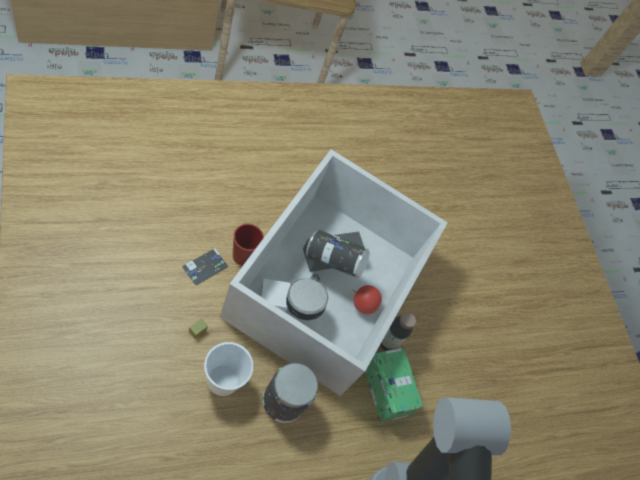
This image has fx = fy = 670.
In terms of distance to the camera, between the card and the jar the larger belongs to the card.
